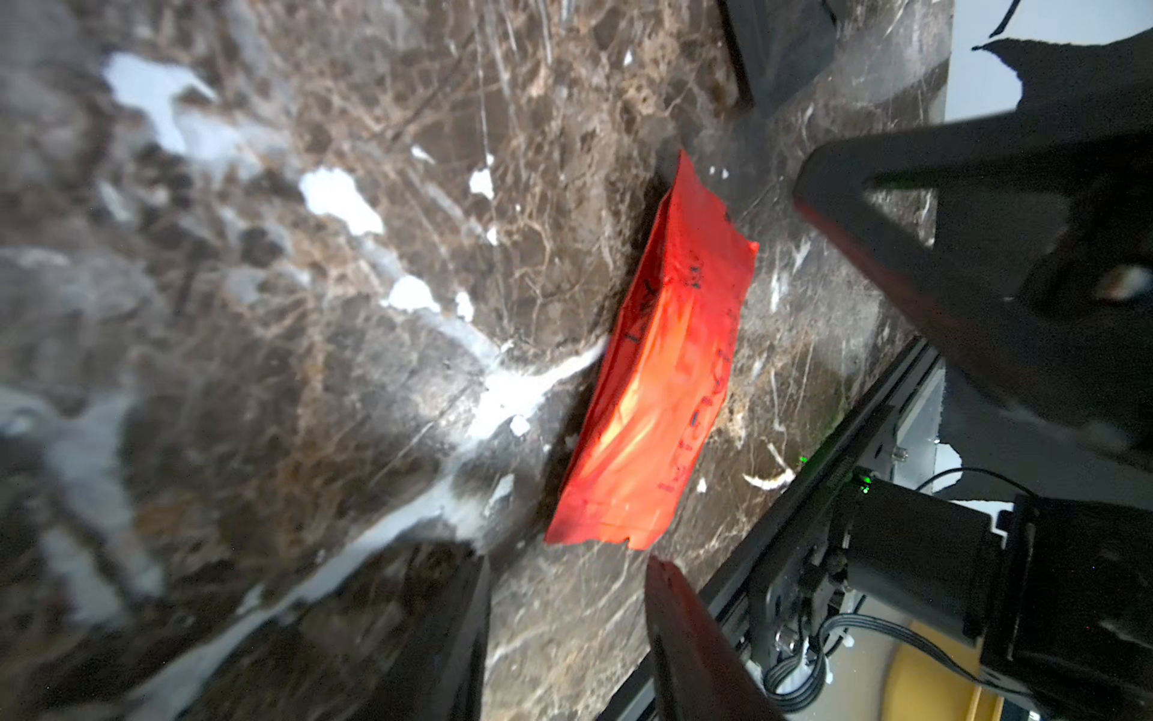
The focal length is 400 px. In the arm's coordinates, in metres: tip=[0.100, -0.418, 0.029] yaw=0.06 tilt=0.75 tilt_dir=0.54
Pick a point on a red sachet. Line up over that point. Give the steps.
Red sachet: at (662, 386)
Where the gripper would land: (529, 546)
Offset right in the image ≈ 0.029 m
Offset up in the image ≈ 0.040 m
Image right, in the arm's axes = (cos(yaw), sin(yaw)) = (cos(0.06), sin(0.06)) = (0.998, 0.060)
Image up, in the arm's axes = (-sin(yaw), cos(yaw)) = (-0.060, 0.998)
Move = offset right × image right + offset up × image up = 0.029 × (0.998, 0.060) + 0.040 × (-0.060, 0.998) = (0.027, 0.042) m
Goal = tip + move = (0.100, -0.418) + (0.027, 0.042) = (0.127, -0.376) m
Length of the move = √(0.027² + 0.042²) = 0.050 m
Already lined up (within 0.02 m)? 0.050 ≥ 0.02, so no
